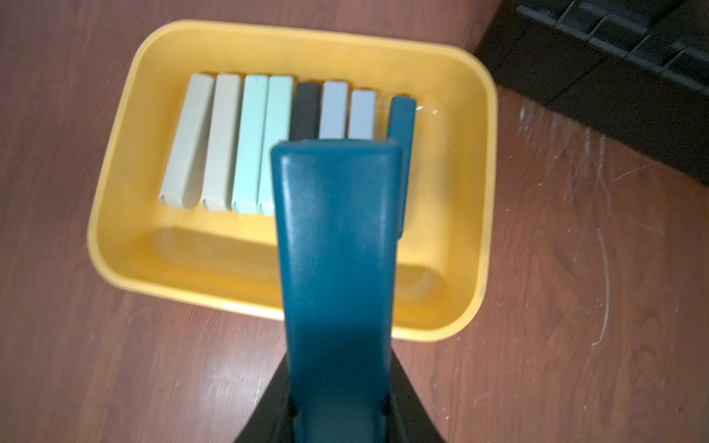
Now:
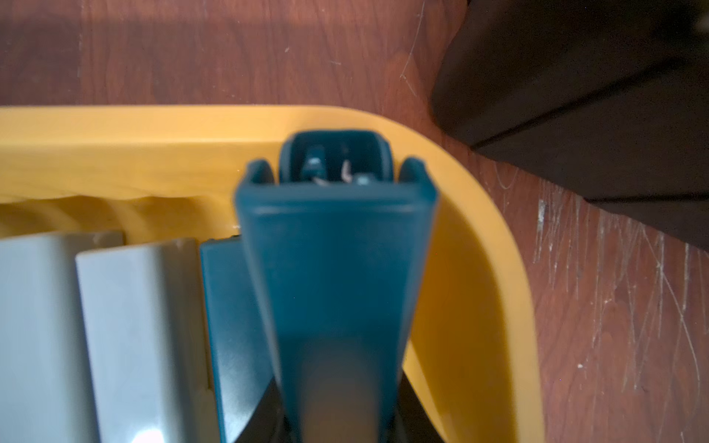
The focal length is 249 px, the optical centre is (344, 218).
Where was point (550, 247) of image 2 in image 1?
[526, 127]
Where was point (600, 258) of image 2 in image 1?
[553, 136]
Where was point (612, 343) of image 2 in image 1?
[559, 177]
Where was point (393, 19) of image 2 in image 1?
[458, 29]
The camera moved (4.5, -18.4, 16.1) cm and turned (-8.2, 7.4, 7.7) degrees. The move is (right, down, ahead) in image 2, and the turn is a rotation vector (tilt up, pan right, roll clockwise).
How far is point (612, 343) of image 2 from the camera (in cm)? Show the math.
In image 1: (559, 177)
Lens distortion: small, but non-square pixels can throw off triangulation
Estimated depth: about 14.2 cm
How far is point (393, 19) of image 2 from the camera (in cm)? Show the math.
In image 1: (458, 29)
Lens distortion: small, but non-square pixels can throw off triangulation
Estimated depth: about 13.1 cm
